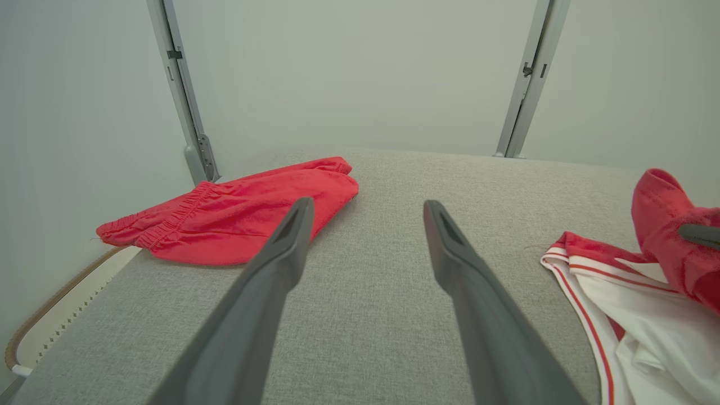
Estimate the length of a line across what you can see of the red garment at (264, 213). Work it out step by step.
Actual size ≈ 28.3 cm
Opposite edges: (109, 244), (353, 197)
Size in pixels = √((353 − 109)² + (244 − 197)²) = 248 px
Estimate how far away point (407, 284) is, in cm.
24.7
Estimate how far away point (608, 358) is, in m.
0.194
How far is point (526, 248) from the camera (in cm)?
28.2
